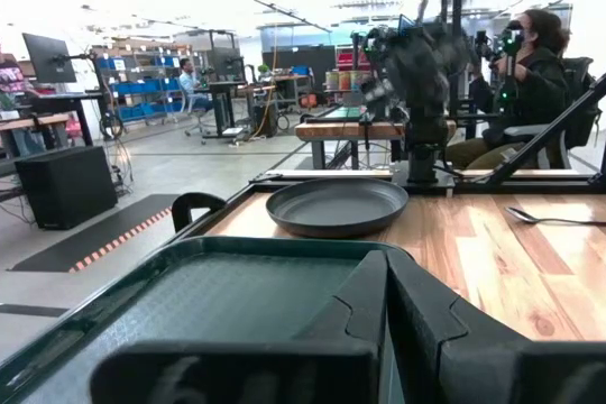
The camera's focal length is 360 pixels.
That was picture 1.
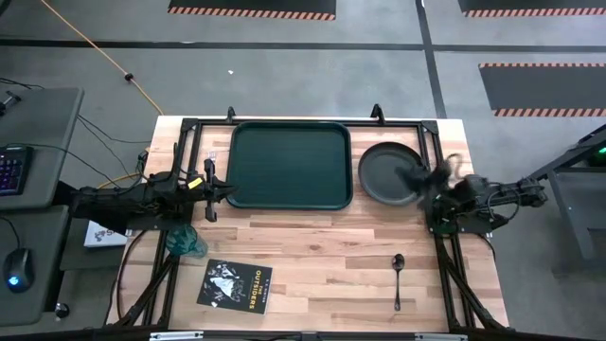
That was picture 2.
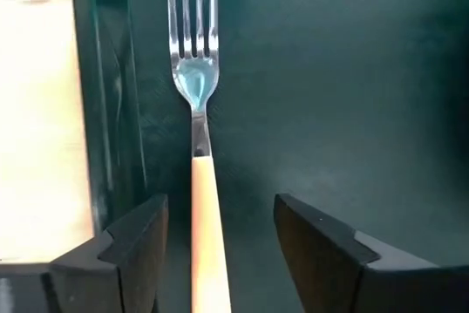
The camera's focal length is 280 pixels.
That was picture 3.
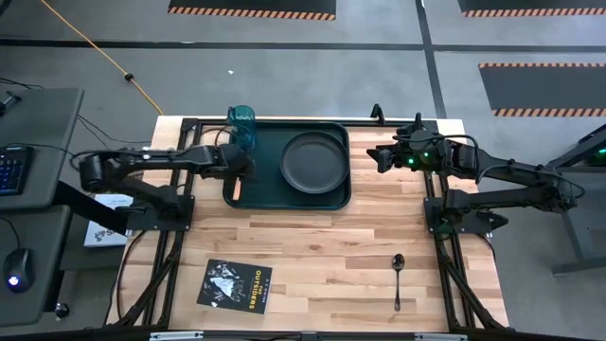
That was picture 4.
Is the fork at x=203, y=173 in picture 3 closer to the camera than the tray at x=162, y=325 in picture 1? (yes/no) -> yes
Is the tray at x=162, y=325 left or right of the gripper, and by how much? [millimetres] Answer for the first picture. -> 210 millimetres to the left
